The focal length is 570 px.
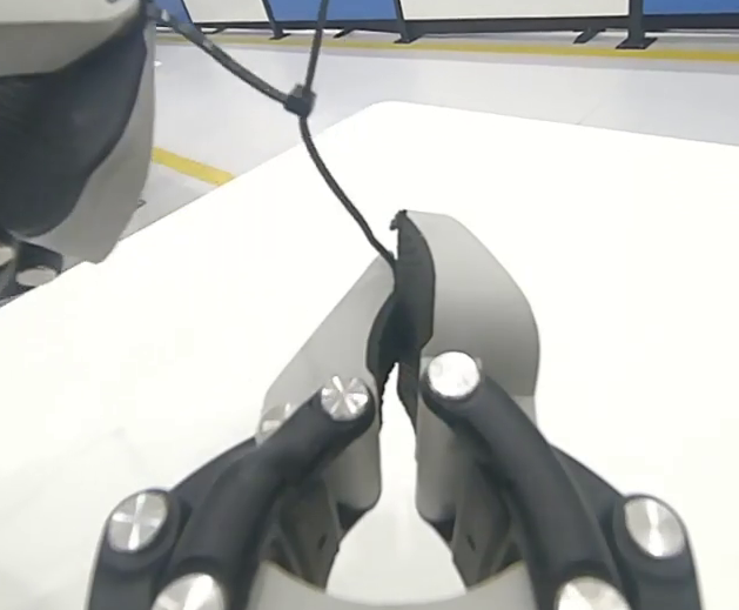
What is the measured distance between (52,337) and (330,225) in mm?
240

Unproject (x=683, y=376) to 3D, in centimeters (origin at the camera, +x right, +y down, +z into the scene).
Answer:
(16.5, 3.6, 26.6)

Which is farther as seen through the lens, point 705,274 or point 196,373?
point 196,373

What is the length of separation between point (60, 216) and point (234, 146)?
2.300 m

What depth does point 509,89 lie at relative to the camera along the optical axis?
2.072 metres

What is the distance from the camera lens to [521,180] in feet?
1.436

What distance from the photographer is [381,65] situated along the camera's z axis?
2.613 metres

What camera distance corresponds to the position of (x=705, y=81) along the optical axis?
5.660 feet

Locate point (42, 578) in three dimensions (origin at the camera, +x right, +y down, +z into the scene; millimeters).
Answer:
(-157, 132, 280)

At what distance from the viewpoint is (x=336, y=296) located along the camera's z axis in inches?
15.37

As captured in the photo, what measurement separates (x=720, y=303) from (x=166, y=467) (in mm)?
328

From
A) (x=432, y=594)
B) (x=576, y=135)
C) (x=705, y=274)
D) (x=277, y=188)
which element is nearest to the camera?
(x=432, y=594)

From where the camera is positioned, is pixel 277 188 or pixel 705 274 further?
pixel 277 188

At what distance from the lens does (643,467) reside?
9.46 inches

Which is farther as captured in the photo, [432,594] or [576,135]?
[576,135]

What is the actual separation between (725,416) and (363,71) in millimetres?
2674

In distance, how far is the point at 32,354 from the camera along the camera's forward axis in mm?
430

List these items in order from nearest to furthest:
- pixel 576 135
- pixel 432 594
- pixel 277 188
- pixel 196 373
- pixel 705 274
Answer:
pixel 432 594
pixel 705 274
pixel 196 373
pixel 576 135
pixel 277 188

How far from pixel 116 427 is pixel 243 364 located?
0.084 m

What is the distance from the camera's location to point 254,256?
459 millimetres

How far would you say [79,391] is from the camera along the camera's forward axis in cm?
38.2

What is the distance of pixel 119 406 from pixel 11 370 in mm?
124

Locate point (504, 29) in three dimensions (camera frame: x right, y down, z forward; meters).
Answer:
(0.704, -1.395, 2.520)
